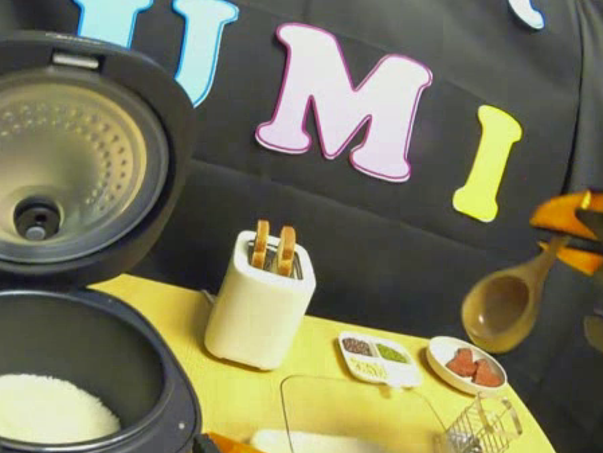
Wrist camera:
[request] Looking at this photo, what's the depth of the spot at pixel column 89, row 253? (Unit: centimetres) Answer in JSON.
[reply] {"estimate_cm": 34.7}
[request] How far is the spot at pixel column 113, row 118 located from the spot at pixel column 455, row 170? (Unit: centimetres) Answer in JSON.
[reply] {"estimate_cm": 84.0}
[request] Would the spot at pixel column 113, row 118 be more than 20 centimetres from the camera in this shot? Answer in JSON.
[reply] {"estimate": true}
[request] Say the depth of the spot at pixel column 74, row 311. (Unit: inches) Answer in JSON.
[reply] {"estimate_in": 13.2}
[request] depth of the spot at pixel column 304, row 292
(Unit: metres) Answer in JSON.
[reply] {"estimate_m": 0.577}
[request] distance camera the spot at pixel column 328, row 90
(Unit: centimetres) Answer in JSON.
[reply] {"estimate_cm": 84.4}
